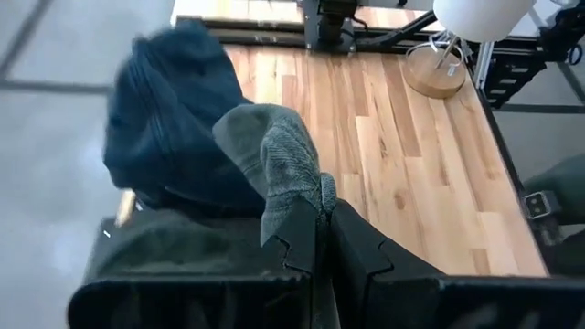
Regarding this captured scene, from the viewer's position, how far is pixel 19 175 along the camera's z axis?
4.542ft

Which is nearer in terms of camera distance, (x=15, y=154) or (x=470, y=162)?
(x=470, y=162)

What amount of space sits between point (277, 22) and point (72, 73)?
1.548 meters

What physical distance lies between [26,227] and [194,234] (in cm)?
148.4

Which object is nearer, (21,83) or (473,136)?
(473,136)

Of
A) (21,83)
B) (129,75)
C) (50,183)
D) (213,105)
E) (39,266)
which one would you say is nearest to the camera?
(129,75)

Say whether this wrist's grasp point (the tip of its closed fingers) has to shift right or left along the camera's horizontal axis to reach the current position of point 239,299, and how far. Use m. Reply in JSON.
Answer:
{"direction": "left", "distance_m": 0.017}

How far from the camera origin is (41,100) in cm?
158.7

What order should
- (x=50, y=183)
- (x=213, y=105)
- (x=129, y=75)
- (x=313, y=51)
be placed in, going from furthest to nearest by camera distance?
(x=50, y=183), (x=313, y=51), (x=213, y=105), (x=129, y=75)

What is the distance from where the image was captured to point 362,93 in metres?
0.694

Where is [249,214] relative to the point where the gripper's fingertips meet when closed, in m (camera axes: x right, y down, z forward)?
(-0.063, 0.037, 0.244)

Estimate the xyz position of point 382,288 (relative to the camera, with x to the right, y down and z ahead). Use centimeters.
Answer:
(1.6, 2.2, 5.4)

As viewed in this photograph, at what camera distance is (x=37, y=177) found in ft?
4.543

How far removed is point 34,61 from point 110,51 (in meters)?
0.409

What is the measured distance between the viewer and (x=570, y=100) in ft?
6.323

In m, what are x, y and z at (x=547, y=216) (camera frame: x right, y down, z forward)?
(0.463, 0.090, 0.536)

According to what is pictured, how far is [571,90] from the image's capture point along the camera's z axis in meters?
1.977

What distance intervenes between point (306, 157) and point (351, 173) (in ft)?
1.624

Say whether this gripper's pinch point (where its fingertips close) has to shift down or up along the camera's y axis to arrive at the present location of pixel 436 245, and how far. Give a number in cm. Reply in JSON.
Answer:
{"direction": "down", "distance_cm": 12.4}

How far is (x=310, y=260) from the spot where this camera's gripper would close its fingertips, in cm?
4.6

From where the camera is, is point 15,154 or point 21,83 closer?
point 15,154

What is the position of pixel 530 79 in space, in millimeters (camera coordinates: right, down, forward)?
(668, -249, 828)

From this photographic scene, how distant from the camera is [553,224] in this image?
21.11 inches

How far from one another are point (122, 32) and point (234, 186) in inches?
80.53

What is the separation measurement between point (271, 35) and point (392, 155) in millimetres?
425

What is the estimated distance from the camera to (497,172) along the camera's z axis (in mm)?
620

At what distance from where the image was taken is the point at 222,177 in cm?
32.5
